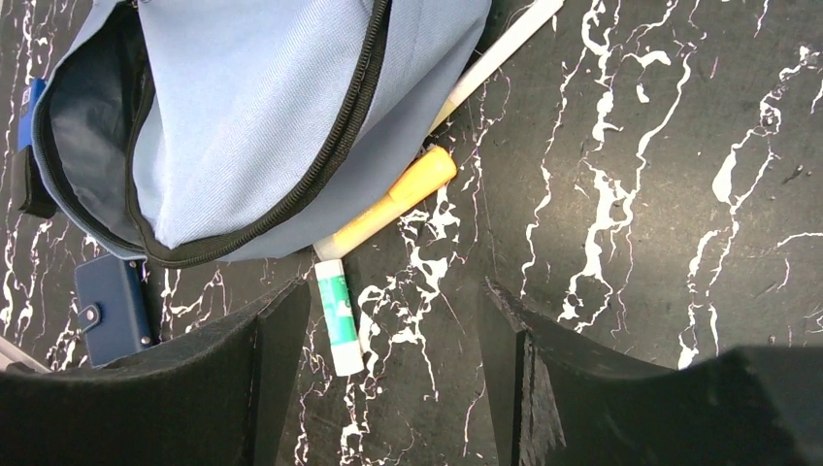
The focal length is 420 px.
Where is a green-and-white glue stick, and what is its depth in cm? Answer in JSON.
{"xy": [346, 354], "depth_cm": 29.3}
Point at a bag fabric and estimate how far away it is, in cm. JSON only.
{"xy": [235, 114], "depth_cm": 20.3}
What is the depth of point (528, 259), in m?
0.262
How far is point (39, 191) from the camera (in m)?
0.380
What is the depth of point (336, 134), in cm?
18.7
